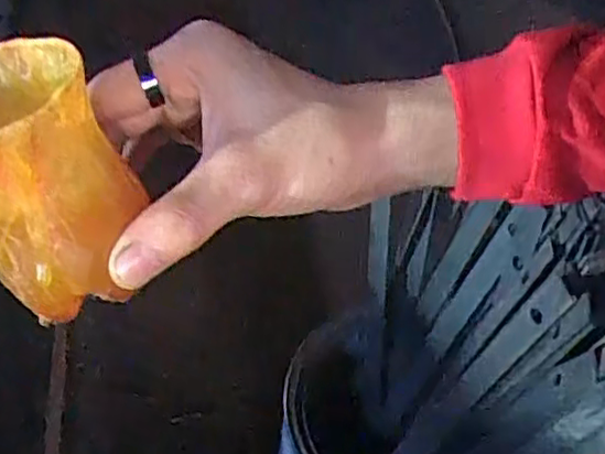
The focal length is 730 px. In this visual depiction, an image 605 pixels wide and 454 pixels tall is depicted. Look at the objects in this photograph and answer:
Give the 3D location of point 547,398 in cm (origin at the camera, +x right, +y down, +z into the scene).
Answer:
(11.3, 7.9, 34.8)

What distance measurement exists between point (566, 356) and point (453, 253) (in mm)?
122

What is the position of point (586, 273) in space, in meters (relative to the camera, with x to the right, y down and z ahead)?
(0.128, 0.021, 0.340)

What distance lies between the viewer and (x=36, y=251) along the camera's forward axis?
231 millimetres

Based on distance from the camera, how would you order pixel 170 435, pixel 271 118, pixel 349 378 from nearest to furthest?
pixel 271 118 < pixel 349 378 < pixel 170 435

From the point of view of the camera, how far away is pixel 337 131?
26.6cm

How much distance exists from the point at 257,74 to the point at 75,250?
0.093 meters

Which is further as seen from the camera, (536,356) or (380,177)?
(536,356)

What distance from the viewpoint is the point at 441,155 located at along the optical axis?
287 mm

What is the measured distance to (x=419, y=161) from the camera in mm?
285

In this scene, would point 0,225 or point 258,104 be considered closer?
point 0,225

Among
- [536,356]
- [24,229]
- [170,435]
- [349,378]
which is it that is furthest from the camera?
[170,435]

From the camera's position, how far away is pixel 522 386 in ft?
1.179

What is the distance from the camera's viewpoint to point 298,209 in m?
0.273

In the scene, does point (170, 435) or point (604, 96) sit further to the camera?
point (170, 435)

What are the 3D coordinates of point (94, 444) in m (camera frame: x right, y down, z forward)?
(-0.181, 0.189, 0.635)

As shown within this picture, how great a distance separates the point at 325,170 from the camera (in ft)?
0.868

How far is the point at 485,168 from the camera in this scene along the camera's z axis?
297 mm

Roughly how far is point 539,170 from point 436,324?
0.538 ft

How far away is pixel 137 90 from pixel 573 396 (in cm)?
23.1

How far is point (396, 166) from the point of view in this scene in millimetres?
283

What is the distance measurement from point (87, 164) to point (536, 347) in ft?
0.731

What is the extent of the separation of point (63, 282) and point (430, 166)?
144 mm
